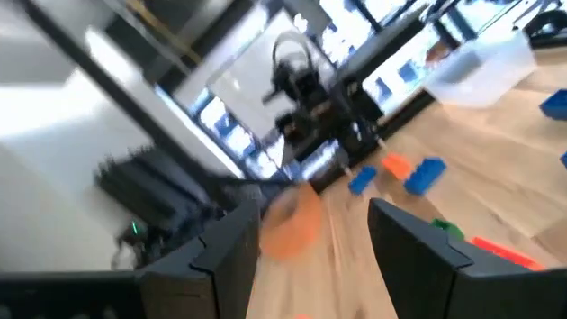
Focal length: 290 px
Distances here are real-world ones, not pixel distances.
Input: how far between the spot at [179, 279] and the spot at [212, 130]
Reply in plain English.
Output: 370cm
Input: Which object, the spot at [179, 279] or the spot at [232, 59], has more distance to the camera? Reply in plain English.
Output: The spot at [232, 59].
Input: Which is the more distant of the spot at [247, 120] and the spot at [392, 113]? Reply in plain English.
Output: The spot at [247, 120].
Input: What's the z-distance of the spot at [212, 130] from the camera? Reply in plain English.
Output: I'd estimate 363cm.
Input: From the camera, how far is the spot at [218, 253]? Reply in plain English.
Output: It's roughly 7cm from the lens.
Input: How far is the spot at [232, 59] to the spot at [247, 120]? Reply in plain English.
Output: About 71cm, straight-line.
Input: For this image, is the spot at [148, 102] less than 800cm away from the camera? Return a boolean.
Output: True
